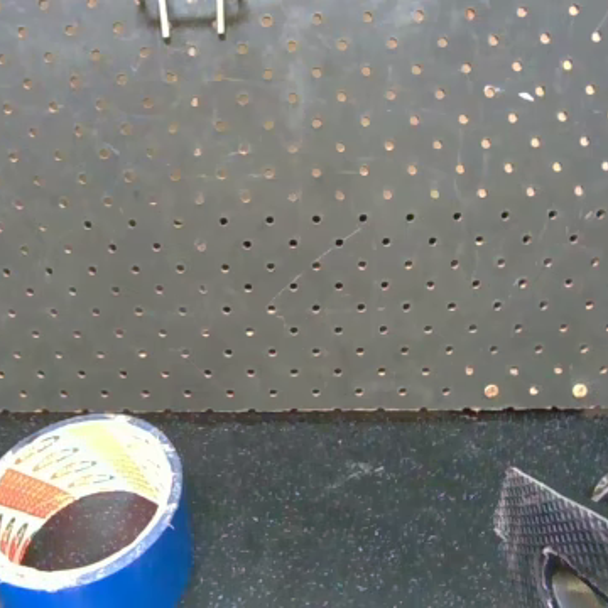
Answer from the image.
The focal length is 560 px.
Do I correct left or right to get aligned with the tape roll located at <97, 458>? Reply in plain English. Easy: left.
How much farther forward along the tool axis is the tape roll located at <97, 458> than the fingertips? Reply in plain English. Still 12.8 cm.
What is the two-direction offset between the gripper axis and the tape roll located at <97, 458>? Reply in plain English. You'd move 7.5 cm to the left and 11.8 cm down.
